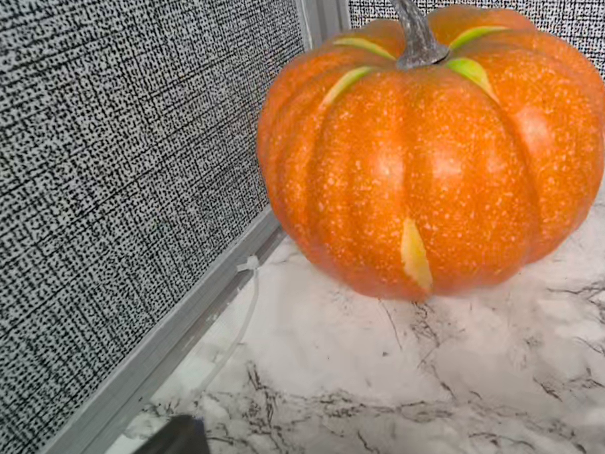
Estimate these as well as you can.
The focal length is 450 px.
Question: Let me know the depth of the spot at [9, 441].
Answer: 31.3 cm

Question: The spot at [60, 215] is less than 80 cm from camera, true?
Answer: yep

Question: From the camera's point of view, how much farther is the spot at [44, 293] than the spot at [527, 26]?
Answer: 5.9 cm

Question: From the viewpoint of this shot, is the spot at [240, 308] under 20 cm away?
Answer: nope

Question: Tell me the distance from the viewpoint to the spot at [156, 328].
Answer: 38.5 cm

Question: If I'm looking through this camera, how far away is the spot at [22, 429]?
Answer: 31.8 cm

